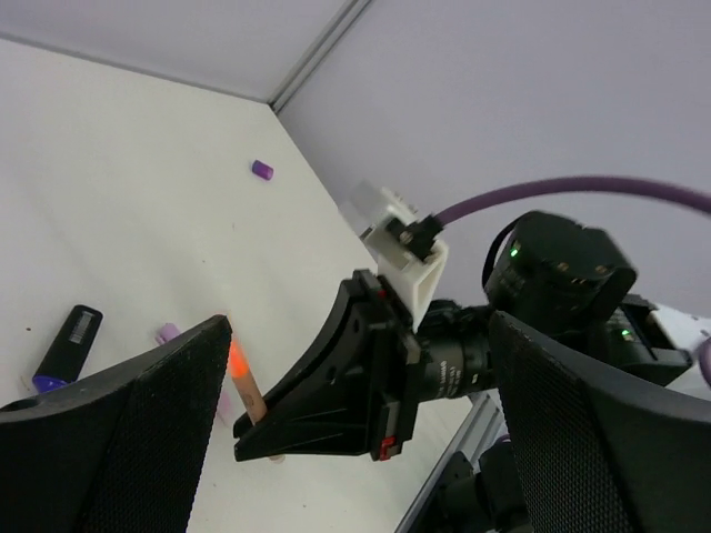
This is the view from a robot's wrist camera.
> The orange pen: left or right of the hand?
Left
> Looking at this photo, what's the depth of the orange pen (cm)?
Approx. 23.7 cm
